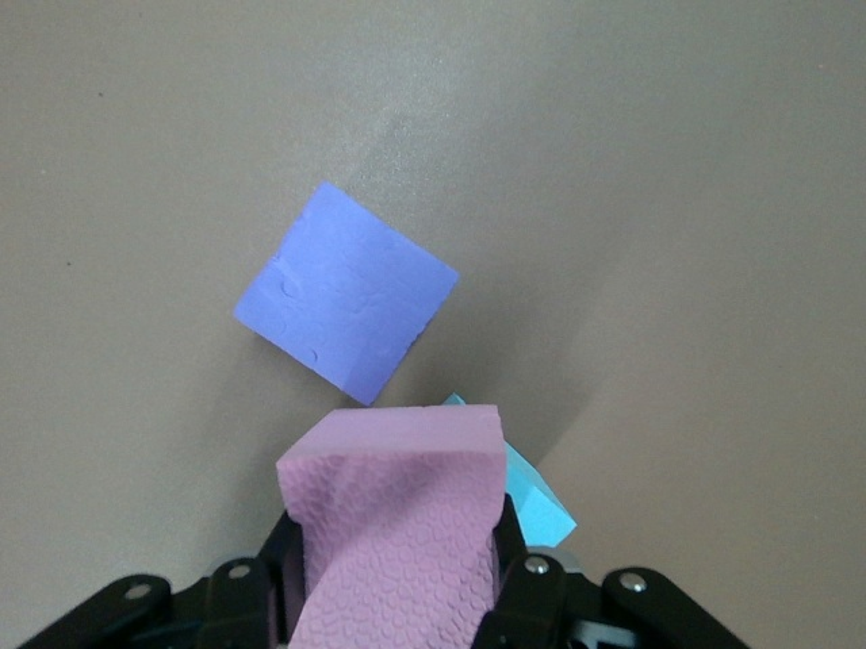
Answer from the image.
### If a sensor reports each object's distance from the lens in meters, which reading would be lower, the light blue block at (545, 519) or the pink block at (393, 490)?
the pink block

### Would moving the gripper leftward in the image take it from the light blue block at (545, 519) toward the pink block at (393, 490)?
yes

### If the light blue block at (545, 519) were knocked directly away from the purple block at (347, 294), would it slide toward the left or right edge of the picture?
right

